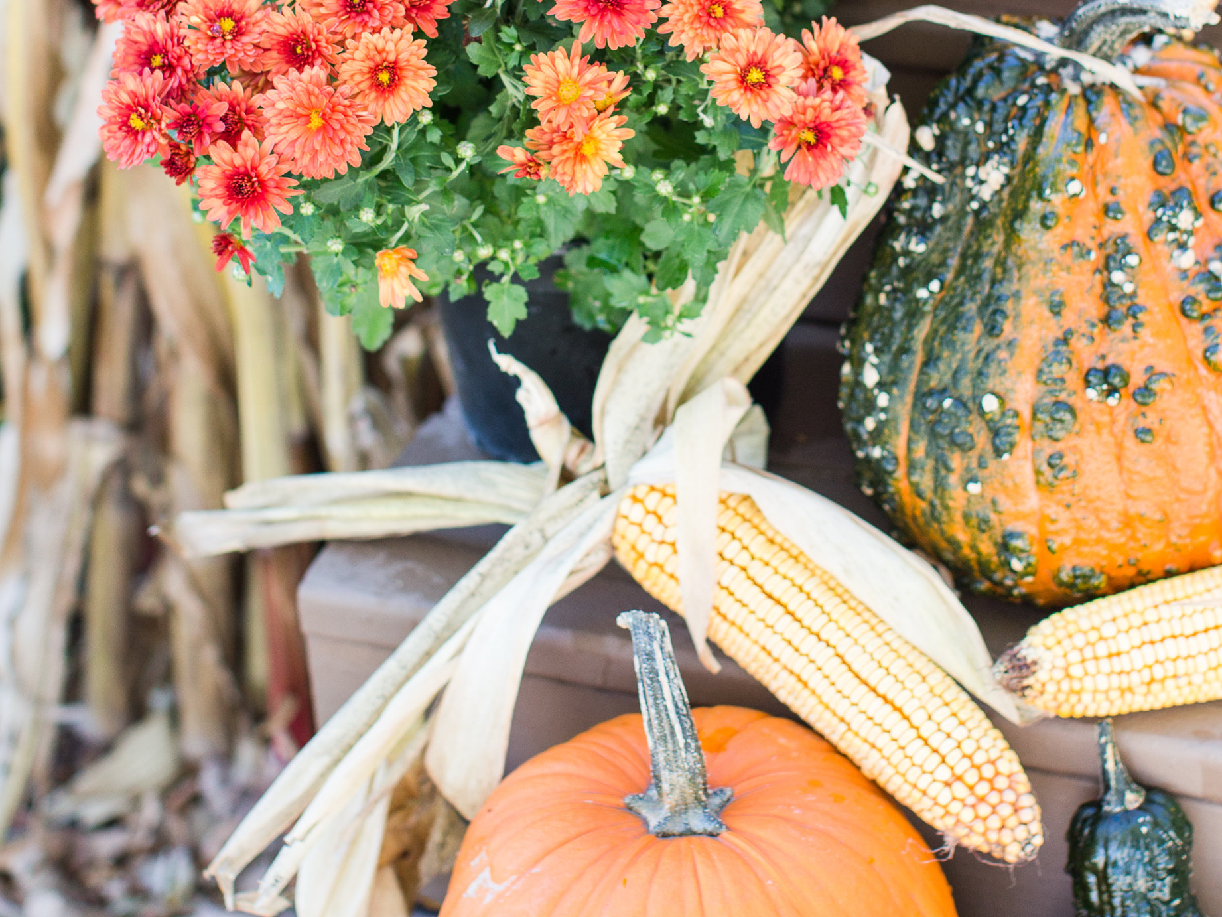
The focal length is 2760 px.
Measured point to point, the large orange pumpkin near (1120, 320) and the dried ear of corn near (844, 671) are 0.17 meters apart.
The dried ear of corn near (844, 671) appears at a camera distance of 1.03 meters.
Compared with the large orange pumpkin near (1120, 320), the point at (129, 263) is farther from the lens by 0.38 meters.
Relative to the camera, the point at (758, 830) sits at a depth of 0.98 meters.
Measured from the camera, the point at (593, 877) is 0.97 meters away.
From the viewpoint of this photo, the point at (985, 681) is 1.03 meters away.
